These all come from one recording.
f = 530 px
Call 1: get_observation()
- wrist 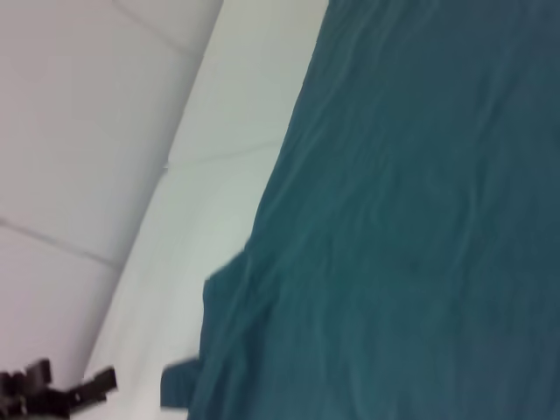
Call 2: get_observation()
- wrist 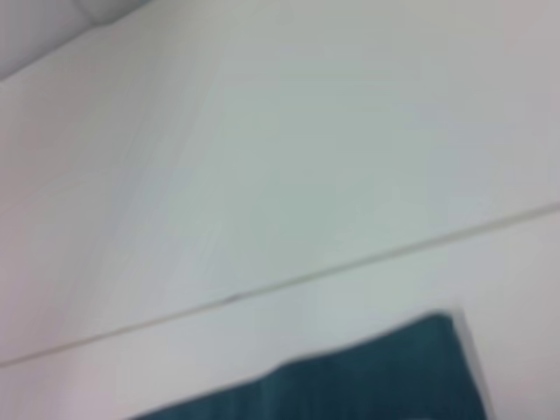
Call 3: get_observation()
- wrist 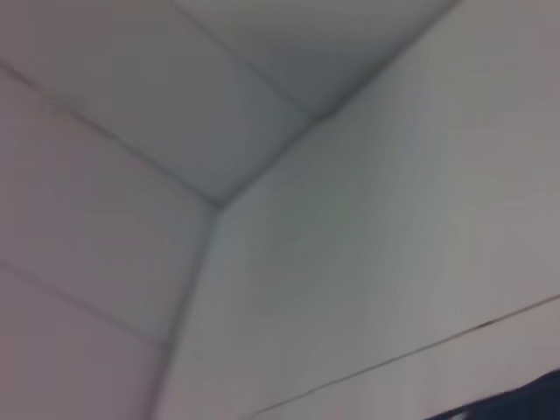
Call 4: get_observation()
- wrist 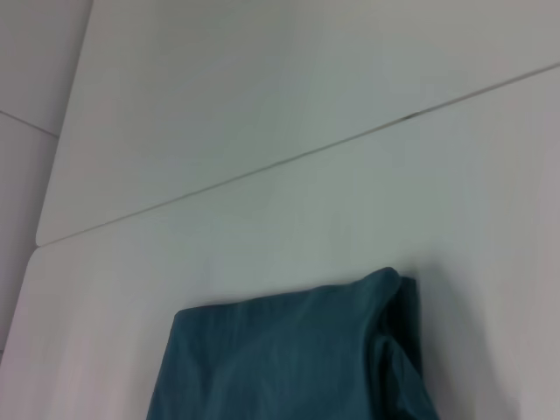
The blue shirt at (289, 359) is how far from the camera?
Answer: around 395 mm
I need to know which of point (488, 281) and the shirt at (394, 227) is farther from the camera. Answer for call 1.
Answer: the shirt at (394, 227)
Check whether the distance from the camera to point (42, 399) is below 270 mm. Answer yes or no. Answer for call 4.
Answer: no
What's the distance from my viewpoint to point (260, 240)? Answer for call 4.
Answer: around 493 mm
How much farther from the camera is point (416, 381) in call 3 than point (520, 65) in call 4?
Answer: 85 mm
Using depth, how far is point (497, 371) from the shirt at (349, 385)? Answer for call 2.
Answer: around 84 mm
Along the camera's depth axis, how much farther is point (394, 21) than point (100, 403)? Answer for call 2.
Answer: around 114 mm
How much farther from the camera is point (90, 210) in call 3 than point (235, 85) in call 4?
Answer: 447 mm
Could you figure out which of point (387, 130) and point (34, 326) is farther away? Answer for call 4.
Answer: point (34, 326)
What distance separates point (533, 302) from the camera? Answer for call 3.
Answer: around 405 mm
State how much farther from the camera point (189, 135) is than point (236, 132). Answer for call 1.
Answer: around 122 mm
